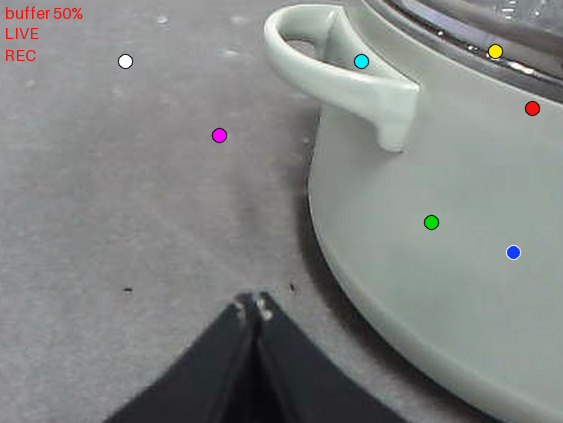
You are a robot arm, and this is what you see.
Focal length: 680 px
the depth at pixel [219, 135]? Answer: 41.4 centimetres
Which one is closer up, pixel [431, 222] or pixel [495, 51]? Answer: Pixel [495, 51]
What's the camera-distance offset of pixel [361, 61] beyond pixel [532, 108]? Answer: 3.8 centimetres
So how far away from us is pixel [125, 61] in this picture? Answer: 48.9 centimetres
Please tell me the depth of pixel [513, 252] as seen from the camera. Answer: 21.1 centimetres
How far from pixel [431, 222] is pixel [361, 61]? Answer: 5.8 centimetres
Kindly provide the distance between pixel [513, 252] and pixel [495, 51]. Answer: 6.1 centimetres
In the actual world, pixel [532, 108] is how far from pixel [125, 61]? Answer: 36.0 centimetres
